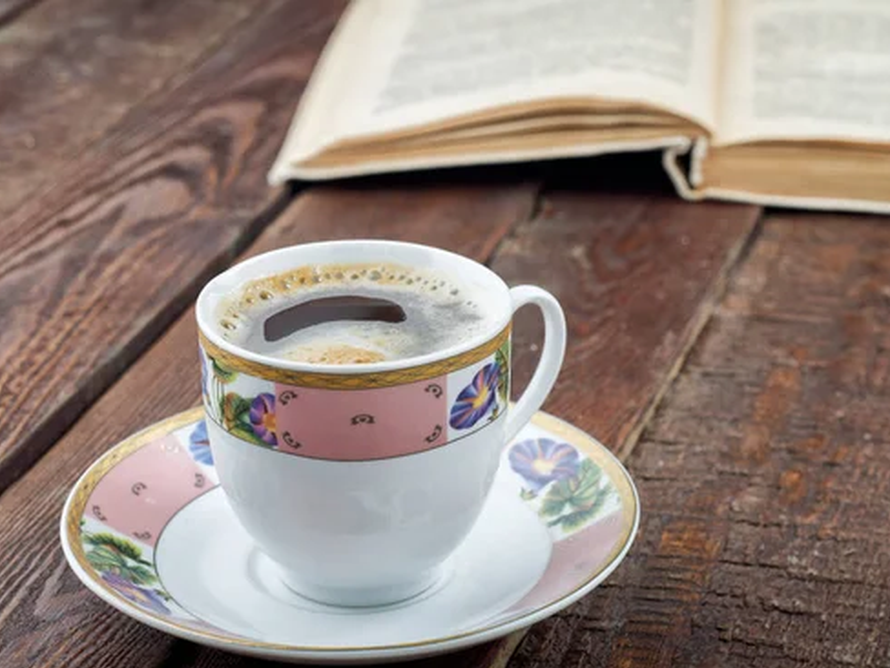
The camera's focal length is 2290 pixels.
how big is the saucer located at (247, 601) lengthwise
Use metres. 0.140m
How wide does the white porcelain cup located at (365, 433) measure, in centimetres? 8.4cm
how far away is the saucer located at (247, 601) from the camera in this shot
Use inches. 22.0in
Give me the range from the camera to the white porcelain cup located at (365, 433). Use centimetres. 53.0cm
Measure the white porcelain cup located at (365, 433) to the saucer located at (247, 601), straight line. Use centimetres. 5.8cm
